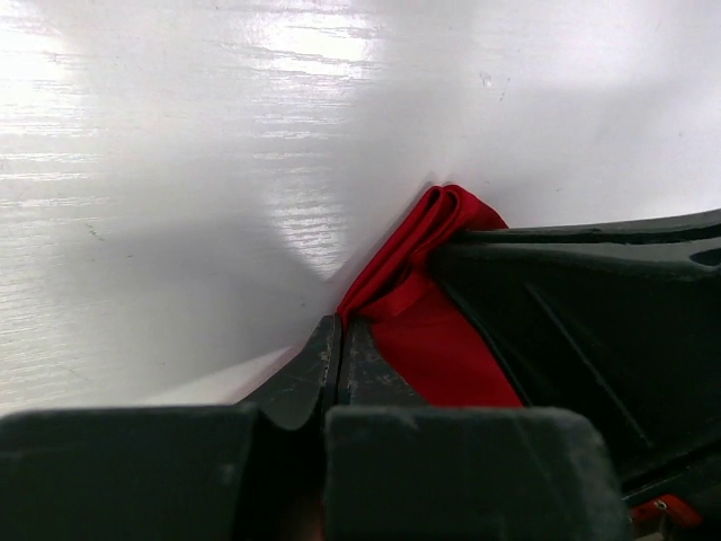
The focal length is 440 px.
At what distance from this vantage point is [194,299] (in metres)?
0.130

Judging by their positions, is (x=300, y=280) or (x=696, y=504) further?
(x=300, y=280)

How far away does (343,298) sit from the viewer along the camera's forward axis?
15.1cm

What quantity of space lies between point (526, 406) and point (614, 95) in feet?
0.400

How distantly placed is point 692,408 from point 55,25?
0.155 meters

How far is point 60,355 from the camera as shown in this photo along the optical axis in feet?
0.396

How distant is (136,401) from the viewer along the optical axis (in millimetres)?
136

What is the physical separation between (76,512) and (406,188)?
12.7cm

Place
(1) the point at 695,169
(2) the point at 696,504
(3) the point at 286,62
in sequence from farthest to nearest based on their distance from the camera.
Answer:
(1) the point at 695,169 → (3) the point at 286,62 → (2) the point at 696,504

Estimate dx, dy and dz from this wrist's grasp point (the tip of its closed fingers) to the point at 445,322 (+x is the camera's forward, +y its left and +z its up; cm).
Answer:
(0.2, -3.4, 0.0)

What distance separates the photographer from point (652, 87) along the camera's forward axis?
0.170m

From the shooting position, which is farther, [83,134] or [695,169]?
[695,169]

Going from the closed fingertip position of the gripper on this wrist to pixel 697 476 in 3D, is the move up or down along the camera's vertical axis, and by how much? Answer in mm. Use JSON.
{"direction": "down", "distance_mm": 25}

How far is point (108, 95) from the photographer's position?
0.101 meters

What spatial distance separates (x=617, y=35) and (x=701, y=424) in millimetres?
134

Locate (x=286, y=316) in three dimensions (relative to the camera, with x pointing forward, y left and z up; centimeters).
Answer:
(14.5, 2.5, -1.3)

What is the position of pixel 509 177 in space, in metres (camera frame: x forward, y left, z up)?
(0.159, -0.053, 0.036)

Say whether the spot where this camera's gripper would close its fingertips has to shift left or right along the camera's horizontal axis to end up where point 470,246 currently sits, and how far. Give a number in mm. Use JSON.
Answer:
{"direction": "right", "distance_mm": 38}

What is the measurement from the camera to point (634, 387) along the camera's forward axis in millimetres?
99

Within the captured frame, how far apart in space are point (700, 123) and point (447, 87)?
134 mm

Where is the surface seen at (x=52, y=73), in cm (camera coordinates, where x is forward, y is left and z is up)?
(9.5, 6.8, 4.4)

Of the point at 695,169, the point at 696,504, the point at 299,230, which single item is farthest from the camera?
the point at 695,169

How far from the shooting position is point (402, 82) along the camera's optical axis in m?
0.128

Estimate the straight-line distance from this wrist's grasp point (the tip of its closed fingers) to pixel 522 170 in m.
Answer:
0.085

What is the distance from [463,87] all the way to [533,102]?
0.098 ft

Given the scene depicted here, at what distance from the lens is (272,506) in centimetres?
4.6
